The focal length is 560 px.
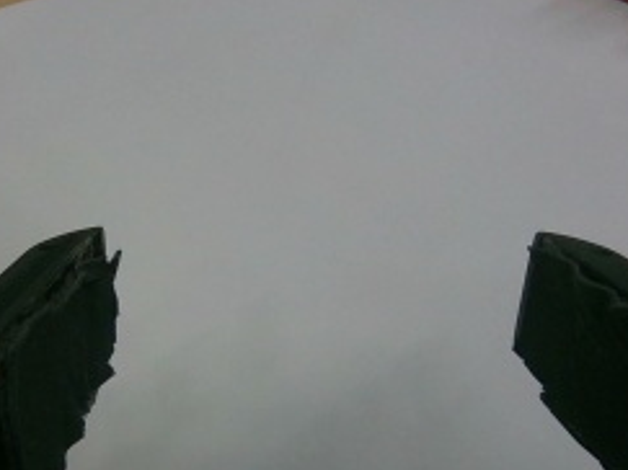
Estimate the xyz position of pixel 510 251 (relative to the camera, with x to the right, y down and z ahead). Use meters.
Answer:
(0.079, 0.007, 0.235)

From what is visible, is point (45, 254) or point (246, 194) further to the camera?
point (246, 194)

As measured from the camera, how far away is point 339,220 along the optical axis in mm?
242

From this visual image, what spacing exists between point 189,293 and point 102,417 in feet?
0.18

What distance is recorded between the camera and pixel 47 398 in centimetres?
7.0

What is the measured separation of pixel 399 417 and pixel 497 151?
155 mm

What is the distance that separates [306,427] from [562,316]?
105 mm

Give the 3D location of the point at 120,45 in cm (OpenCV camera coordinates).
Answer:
(-12.3, -12.0, 34.6)

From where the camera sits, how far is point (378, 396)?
185 mm

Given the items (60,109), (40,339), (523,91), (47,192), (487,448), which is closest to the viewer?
(40,339)

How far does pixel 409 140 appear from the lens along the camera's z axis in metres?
0.28

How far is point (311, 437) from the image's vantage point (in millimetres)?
173

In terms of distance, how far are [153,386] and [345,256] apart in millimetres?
90

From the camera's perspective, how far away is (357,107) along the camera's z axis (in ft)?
1.00

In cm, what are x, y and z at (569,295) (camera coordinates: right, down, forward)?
(3.9, 0.9, 8.9)

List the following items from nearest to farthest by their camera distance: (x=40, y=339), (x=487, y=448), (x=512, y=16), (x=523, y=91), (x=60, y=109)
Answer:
(x=40, y=339) < (x=487, y=448) < (x=60, y=109) < (x=523, y=91) < (x=512, y=16)

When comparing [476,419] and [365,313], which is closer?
[476,419]

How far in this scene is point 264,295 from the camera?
21.1cm

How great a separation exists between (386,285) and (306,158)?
0.08 metres

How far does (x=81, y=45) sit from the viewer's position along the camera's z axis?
0.34 meters

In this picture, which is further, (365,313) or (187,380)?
(365,313)

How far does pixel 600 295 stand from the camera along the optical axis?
0.272 ft

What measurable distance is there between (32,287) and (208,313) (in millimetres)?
132
